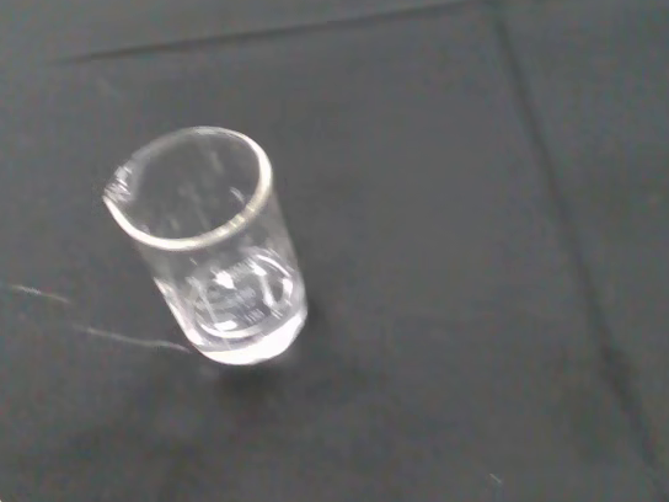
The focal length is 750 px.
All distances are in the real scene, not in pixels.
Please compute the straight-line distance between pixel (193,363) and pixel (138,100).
225 mm
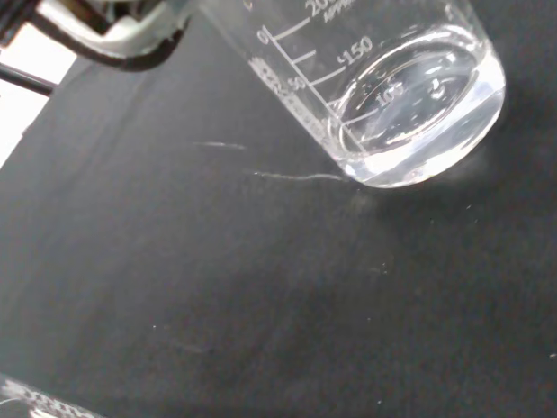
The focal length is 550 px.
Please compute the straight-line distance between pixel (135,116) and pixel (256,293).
255 mm
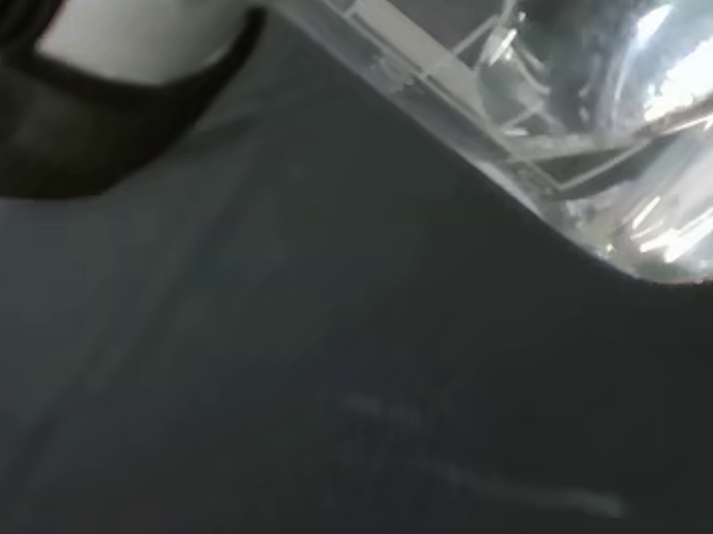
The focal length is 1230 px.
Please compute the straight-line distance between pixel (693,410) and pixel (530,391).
51 mm
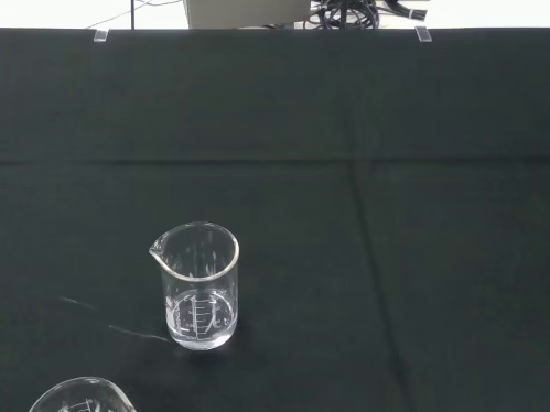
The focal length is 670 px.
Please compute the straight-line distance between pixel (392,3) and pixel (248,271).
2292 mm
